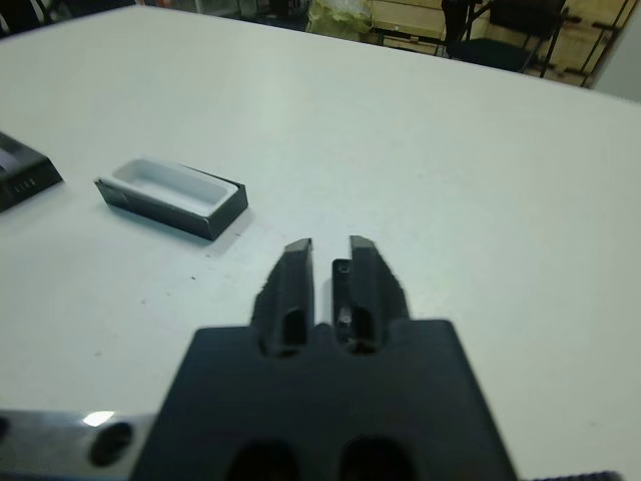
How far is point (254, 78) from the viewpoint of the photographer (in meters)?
0.449

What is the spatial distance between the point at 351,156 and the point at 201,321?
0.223 metres

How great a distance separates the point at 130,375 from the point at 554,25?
8.579ft

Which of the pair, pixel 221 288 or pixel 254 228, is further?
pixel 254 228

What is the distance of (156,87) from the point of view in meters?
0.411

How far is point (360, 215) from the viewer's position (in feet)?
0.838

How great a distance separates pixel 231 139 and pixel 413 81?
12.64 inches

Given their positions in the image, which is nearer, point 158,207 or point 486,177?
point 158,207

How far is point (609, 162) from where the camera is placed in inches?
13.44

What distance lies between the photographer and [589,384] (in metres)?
0.171

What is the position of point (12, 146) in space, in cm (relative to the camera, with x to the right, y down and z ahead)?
(-27.9, -9.7, 24.9)

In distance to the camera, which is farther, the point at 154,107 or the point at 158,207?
the point at 154,107

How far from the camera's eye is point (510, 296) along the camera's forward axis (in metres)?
0.209

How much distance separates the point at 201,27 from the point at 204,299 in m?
0.707

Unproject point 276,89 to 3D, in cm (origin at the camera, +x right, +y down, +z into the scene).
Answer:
(-7.8, -24.0, 42.6)

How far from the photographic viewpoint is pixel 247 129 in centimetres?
34.4

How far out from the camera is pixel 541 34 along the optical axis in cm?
180.2

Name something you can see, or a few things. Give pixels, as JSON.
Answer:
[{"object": "box", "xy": [171, 195]}]
